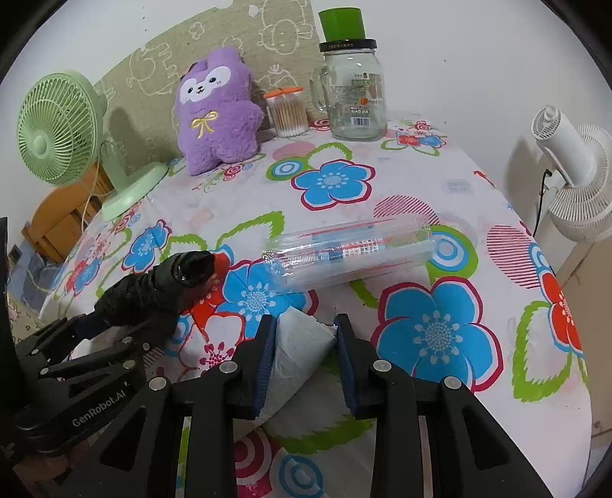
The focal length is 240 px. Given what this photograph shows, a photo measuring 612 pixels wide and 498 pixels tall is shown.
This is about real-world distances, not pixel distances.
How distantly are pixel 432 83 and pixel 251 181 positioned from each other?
1.262ft

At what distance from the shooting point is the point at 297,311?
0.12m

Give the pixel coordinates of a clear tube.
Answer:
(352, 252)

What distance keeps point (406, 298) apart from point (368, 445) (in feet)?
0.28

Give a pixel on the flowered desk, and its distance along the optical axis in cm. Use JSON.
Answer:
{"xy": [439, 199], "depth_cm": 17.8}

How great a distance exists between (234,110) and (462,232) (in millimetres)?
310

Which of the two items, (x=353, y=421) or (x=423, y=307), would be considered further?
(x=423, y=307)

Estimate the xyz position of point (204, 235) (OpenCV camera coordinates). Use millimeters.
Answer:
(-94, -26, 209)

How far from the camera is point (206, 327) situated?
144mm

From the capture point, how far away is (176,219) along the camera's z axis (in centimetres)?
24.5

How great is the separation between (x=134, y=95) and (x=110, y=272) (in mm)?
392

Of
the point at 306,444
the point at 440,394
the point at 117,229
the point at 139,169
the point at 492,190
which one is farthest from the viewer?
the point at 139,169

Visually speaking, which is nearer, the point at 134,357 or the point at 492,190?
the point at 134,357

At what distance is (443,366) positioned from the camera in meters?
0.10

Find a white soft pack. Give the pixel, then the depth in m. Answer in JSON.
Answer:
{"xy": [294, 344], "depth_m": 0.106}

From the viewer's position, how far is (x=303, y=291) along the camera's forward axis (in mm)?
145

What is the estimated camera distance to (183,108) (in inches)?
10.46

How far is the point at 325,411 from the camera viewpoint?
9.9 cm

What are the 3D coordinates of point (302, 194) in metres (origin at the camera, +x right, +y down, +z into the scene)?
(-0.001, -0.065, 0.217)

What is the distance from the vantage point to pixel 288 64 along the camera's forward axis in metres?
0.30
